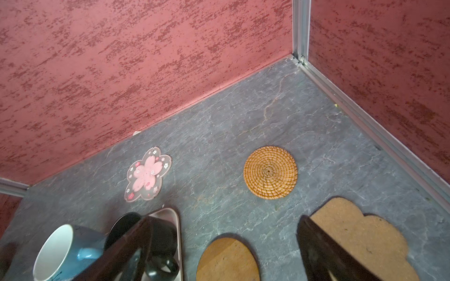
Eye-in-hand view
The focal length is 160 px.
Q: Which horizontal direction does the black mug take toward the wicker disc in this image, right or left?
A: right
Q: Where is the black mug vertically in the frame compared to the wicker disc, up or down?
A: down
